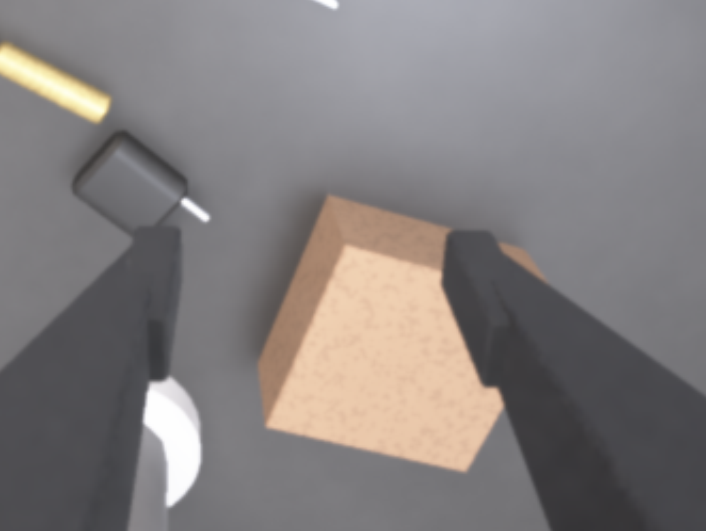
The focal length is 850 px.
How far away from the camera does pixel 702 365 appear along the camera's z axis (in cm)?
46.4

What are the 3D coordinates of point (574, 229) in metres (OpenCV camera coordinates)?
(0.100, -0.018, 0.408)

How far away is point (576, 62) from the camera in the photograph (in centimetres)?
36.4

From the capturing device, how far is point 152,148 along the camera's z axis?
0.35 meters

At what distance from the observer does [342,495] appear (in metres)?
0.47

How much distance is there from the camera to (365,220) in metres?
0.37

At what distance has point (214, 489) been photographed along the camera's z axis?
1.498ft

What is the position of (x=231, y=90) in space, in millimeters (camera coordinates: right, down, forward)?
(-50, -72, 343)

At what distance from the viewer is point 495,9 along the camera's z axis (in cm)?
34.6

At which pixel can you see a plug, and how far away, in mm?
(133, 184), 338 mm

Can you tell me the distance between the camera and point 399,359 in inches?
14.67

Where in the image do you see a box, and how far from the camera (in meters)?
(376, 344), 0.366 meters
